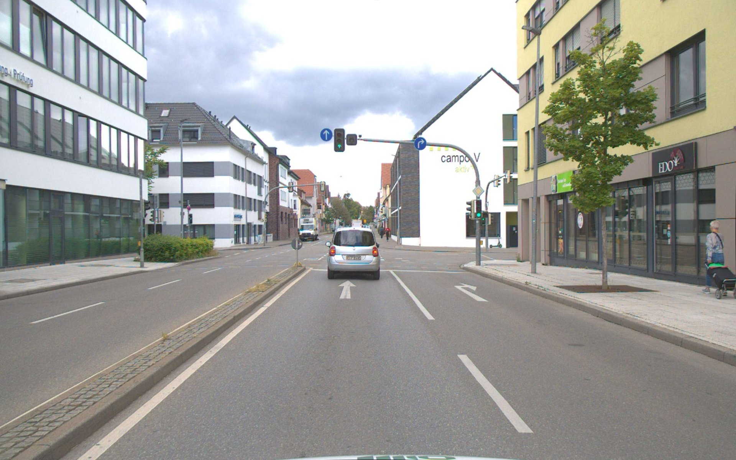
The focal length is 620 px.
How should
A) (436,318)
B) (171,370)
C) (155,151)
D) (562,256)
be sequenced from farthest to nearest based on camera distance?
(155,151) → (562,256) → (436,318) → (171,370)

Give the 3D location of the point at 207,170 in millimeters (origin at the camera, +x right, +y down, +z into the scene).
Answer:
(-15390, -4980, 57397)

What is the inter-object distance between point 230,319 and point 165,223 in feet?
166

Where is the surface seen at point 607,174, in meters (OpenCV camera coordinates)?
(5.57, -1.17, 14.76)

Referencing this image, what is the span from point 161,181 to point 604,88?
4970cm

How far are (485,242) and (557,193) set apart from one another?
31.2m

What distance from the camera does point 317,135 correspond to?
29.3m

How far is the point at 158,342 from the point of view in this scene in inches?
323

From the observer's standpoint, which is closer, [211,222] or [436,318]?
[436,318]

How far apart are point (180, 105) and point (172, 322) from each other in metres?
55.1

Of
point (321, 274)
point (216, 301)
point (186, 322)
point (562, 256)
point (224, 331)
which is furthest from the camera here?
point (562, 256)

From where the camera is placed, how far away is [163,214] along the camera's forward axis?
46.2 meters

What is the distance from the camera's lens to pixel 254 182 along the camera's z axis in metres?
70.4

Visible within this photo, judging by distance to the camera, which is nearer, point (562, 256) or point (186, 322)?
point (186, 322)

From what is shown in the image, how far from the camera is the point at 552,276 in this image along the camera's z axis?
63.5 ft

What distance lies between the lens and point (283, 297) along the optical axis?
45.0 ft

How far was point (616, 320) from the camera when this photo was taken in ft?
35.1

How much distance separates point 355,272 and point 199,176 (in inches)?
1637

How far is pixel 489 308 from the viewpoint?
12107 millimetres

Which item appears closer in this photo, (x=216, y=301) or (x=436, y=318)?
(x=436, y=318)

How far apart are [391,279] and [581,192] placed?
6.23 m

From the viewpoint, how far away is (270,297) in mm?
13451

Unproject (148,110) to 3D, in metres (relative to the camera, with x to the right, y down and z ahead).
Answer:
(-21.86, -10.71, 59.99)
